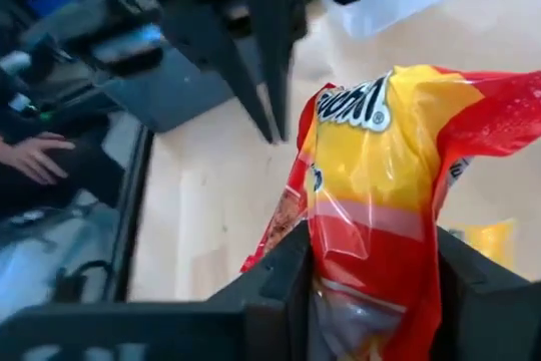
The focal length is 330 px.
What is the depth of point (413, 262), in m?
0.073
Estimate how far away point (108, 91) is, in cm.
34.9
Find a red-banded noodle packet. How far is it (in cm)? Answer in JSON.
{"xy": [386, 191], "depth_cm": 7.4}
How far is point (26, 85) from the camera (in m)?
0.525
